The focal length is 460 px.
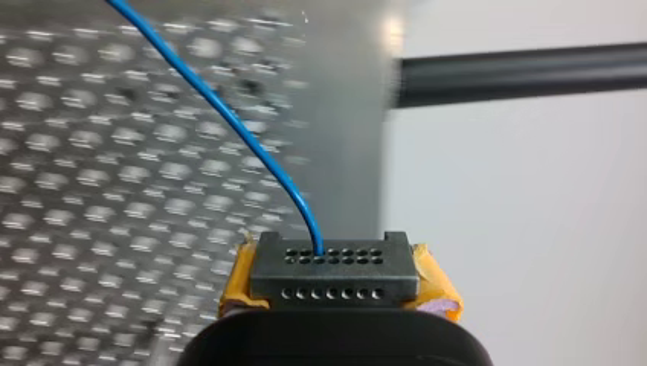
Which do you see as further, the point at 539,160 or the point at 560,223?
the point at 560,223

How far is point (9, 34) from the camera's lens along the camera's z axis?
0.207 m

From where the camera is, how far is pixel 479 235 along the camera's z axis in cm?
32.0

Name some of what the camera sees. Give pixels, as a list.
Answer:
- cable (229,121)

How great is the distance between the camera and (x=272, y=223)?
0.256m

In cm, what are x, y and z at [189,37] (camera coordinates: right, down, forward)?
(-6.4, -7.5, 21.7)

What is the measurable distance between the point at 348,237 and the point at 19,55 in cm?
18.6

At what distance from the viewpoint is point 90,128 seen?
227 mm

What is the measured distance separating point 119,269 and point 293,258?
0.178 m

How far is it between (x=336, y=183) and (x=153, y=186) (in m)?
0.097

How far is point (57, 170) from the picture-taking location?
0.759 feet

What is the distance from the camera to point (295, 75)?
229 millimetres

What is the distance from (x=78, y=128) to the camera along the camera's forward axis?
0.226 metres

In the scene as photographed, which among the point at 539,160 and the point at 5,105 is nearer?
the point at 5,105

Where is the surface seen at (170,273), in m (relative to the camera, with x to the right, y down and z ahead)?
(-0.087, 0.044, 0.259)

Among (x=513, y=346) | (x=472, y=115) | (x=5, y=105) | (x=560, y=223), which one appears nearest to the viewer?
(x=5, y=105)

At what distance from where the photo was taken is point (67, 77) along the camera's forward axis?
0.712 ft

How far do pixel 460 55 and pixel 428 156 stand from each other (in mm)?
63
